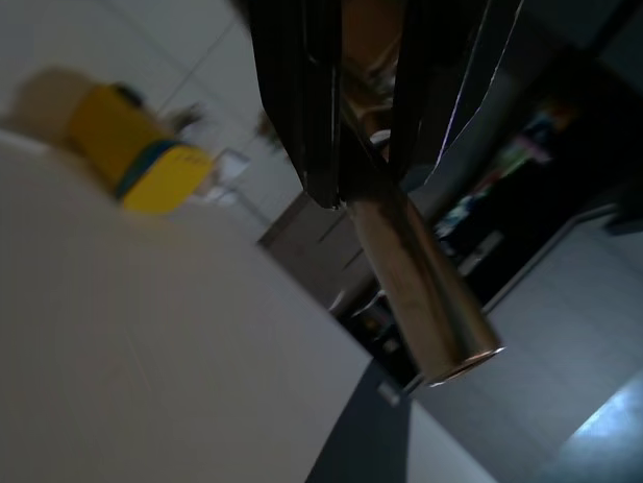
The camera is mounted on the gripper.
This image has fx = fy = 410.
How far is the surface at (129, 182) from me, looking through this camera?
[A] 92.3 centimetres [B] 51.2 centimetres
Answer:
[A]
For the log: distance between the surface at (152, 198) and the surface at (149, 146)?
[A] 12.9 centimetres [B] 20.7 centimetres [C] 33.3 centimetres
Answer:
[A]
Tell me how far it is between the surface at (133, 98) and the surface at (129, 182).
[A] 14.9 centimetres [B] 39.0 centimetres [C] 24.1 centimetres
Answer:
[C]
